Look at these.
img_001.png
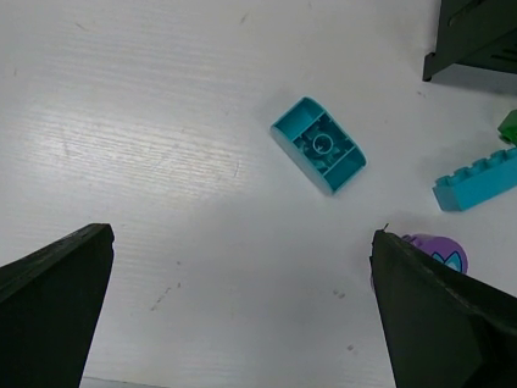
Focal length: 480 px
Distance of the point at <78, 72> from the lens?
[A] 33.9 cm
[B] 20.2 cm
A

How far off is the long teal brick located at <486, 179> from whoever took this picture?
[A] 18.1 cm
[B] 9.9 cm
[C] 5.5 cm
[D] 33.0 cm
D

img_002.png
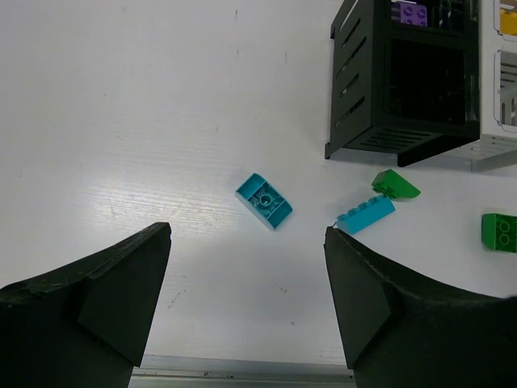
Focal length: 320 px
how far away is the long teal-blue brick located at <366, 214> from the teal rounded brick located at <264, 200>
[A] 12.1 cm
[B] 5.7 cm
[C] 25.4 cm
A

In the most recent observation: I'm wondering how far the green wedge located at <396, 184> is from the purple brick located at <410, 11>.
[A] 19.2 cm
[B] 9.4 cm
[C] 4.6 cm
A

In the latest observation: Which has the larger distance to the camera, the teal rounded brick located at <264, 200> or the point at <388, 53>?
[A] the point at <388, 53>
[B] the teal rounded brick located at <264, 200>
B

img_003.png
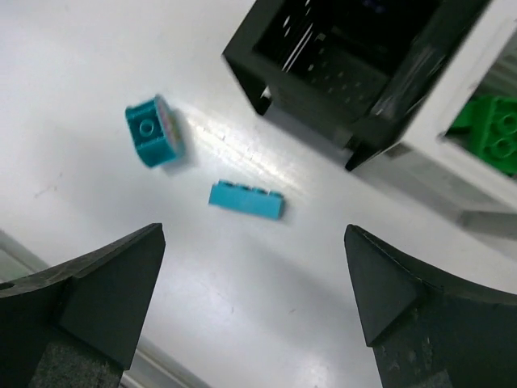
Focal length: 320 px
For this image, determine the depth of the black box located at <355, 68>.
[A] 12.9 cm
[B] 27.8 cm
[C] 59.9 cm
B

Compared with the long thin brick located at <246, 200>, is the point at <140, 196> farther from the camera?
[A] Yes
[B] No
A

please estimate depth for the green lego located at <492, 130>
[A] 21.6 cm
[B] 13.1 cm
A

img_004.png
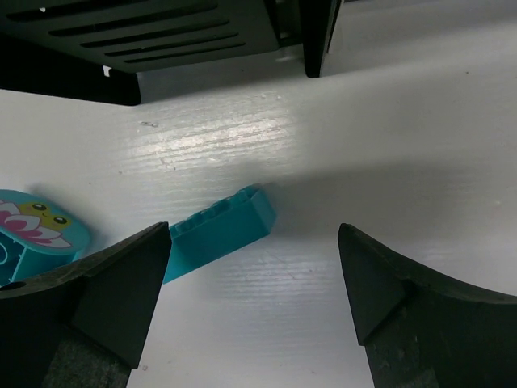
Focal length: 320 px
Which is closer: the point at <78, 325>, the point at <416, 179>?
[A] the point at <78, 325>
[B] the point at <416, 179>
A

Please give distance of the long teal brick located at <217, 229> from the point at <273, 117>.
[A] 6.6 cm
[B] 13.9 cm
A

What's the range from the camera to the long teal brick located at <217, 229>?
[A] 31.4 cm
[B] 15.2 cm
B

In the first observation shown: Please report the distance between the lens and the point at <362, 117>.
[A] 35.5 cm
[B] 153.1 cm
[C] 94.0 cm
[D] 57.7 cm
A

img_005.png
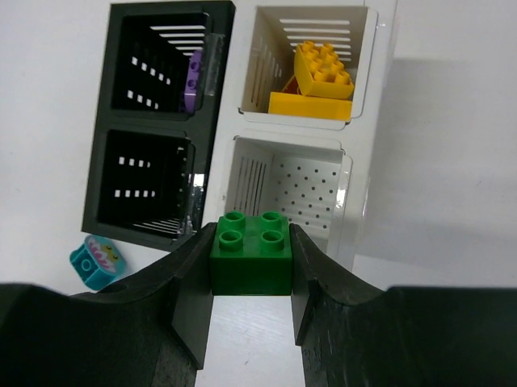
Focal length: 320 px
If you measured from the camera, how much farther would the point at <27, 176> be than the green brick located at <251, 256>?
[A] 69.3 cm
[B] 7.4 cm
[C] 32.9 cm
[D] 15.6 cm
C

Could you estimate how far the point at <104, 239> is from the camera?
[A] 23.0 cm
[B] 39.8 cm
B

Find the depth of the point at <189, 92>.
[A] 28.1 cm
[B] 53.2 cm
A

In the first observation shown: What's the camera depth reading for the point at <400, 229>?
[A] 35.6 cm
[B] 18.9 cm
A

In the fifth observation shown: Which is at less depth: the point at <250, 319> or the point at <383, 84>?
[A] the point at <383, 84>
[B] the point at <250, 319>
A

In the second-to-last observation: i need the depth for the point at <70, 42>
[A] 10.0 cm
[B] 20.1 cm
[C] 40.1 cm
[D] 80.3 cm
A

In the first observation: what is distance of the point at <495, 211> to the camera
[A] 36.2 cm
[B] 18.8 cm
A

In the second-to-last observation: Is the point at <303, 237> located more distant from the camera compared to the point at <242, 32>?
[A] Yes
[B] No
A

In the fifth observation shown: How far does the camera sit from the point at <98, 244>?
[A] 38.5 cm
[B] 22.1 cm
A

